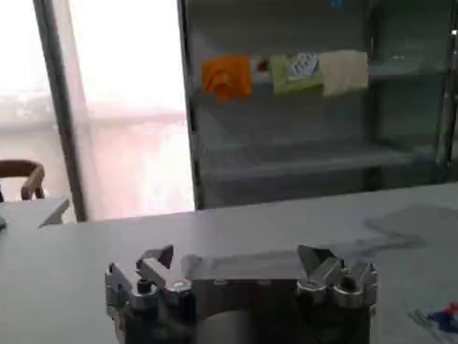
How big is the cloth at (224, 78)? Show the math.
True span ≈ 17.8 cm
Endpoints: (202, 78), (250, 78)
Span in the image = 250 - 202 = 48 px
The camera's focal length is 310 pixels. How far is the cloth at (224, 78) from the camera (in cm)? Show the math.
Distance from the camera = focal length · true span / span in the image = 310 · 17.8 / 48 = 115.0 cm
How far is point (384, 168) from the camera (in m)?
1.522
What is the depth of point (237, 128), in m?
1.559
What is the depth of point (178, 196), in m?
1.820
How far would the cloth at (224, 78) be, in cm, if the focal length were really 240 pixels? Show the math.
Distance from the camera = focal length · true span / span in the image = 240 · 17.8 / 48 = 89.0 cm
